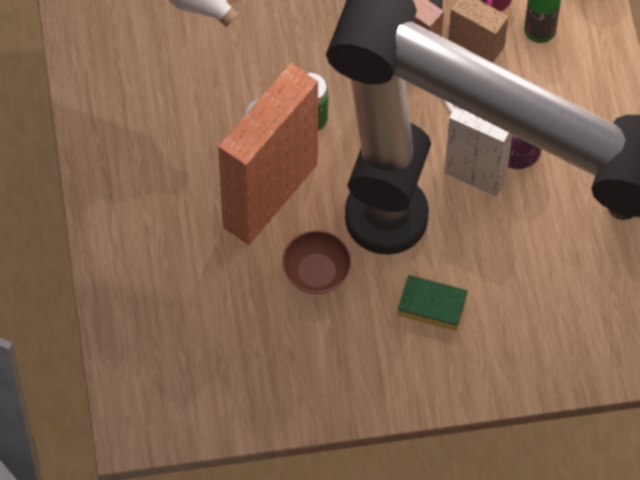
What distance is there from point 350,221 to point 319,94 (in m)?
0.217

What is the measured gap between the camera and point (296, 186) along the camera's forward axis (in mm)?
4791

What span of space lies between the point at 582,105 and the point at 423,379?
0.579m

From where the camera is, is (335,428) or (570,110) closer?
(570,110)

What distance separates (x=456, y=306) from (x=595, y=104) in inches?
18.24

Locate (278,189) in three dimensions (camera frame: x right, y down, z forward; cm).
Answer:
(-6.8, -8.3, 471.7)

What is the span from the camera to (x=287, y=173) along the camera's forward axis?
4709 mm

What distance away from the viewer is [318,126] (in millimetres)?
4833

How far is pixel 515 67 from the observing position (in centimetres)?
491.0

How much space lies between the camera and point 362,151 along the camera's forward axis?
4553mm

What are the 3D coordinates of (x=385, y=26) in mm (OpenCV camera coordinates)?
(96, -313, 4219)

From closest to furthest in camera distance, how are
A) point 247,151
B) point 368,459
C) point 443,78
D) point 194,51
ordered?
point 443,78 → point 247,151 → point 194,51 → point 368,459

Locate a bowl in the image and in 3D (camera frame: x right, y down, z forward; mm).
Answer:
(317, 261), at (-4, 35, 4737)

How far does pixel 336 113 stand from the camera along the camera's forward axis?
4.868 meters

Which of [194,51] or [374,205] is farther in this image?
[194,51]

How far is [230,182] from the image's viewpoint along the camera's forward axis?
4598 millimetres

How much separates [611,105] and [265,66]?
0.592 meters

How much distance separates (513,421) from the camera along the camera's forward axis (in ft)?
15.183
